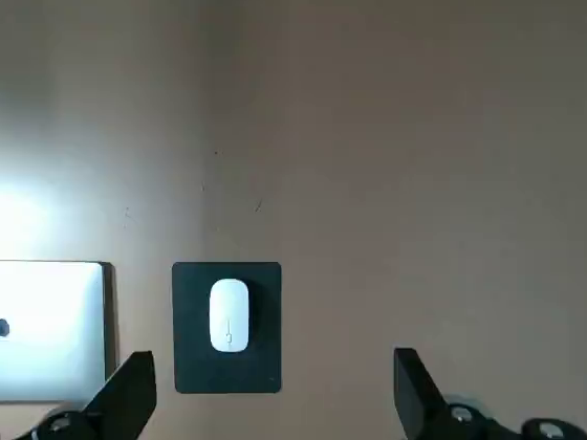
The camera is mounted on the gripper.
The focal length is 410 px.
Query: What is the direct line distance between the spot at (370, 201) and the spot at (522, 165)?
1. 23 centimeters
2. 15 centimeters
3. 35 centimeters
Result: 1. 23 centimeters
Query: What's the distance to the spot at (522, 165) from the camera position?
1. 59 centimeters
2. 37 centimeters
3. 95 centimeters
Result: 1. 59 centimeters
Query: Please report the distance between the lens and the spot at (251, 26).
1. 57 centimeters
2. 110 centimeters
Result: 1. 57 centimeters
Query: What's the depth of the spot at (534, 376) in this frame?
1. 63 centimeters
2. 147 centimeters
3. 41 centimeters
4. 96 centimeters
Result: 1. 63 centimeters
